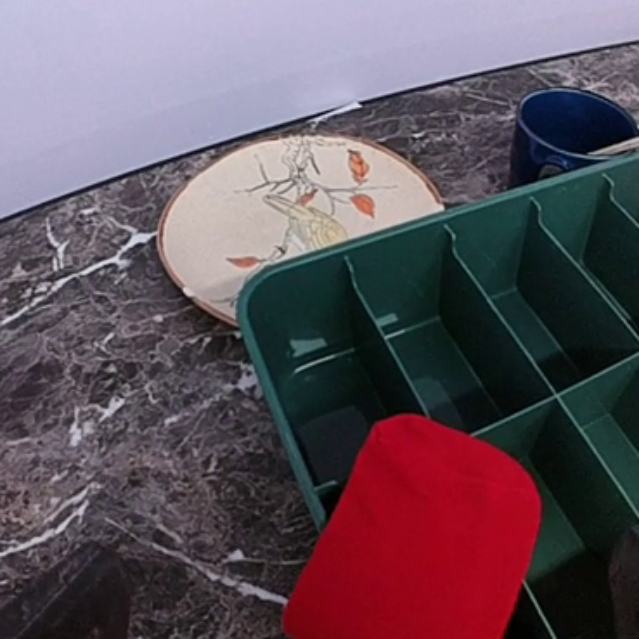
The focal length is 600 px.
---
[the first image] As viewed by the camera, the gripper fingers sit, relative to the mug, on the left.
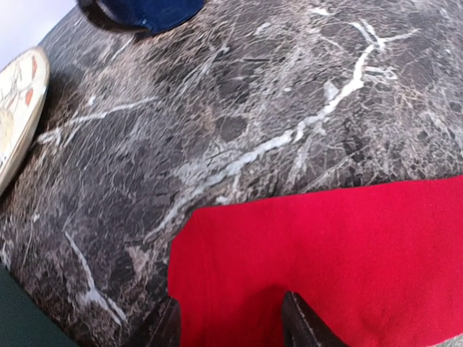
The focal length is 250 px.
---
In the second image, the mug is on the left.
